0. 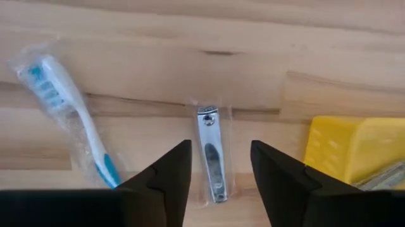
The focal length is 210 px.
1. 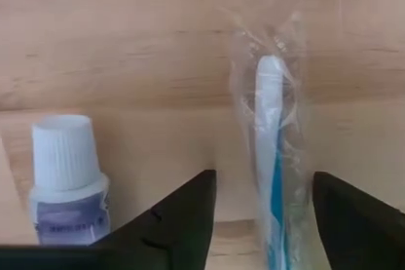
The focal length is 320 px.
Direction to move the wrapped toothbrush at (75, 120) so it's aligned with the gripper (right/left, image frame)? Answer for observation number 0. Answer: right
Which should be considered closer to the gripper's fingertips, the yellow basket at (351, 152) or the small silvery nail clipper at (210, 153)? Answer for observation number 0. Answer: the small silvery nail clipper
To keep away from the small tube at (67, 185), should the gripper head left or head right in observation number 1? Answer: right
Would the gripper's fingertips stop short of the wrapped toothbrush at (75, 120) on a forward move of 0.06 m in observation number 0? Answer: no
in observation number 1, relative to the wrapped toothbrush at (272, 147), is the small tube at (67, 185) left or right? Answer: left
